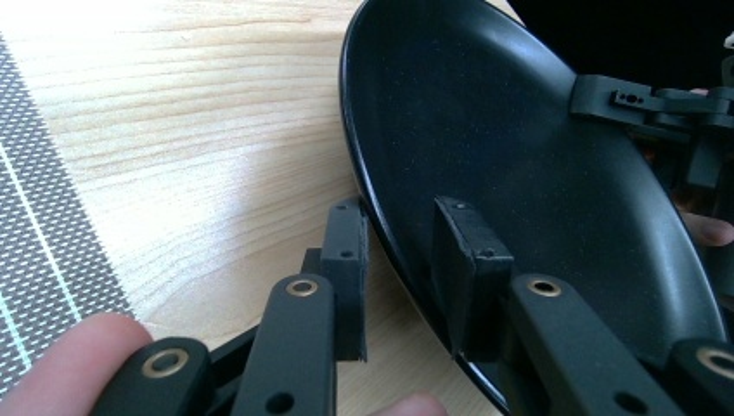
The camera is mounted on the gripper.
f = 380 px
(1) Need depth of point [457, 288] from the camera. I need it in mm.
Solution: 84 millimetres
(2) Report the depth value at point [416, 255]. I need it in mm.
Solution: 115 millimetres
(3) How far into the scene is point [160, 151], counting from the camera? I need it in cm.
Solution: 14.2 centimetres
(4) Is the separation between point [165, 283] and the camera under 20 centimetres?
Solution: yes
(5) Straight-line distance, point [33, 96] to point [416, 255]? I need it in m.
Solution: 0.139 metres
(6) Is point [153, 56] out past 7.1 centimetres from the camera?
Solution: yes
